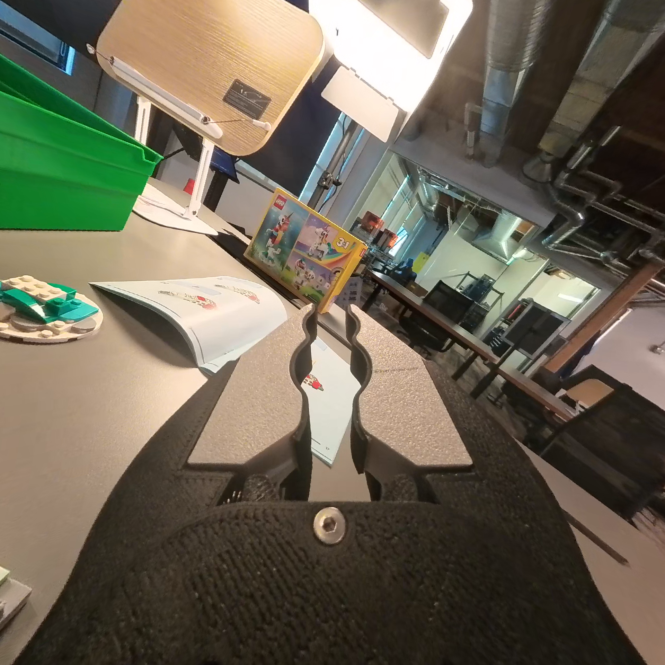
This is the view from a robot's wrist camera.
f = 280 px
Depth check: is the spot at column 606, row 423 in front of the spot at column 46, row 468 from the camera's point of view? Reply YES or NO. NO
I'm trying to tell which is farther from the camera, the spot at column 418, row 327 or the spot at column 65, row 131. spot at column 418, row 327
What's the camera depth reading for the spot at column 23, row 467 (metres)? 0.11
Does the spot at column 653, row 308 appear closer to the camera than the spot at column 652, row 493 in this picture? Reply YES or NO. NO
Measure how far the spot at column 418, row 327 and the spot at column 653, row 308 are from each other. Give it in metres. 5.28
